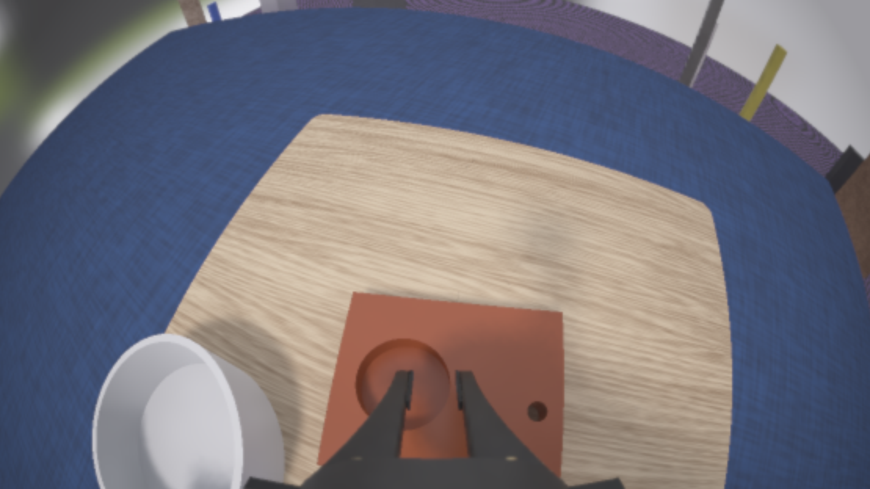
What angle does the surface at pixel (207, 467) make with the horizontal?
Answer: about 0 deg
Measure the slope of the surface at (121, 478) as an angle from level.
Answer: about 90 deg
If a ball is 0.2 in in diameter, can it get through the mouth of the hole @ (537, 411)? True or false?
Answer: true
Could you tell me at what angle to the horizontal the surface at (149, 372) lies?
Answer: about 89 deg
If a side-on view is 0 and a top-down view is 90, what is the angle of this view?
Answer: about 55 deg
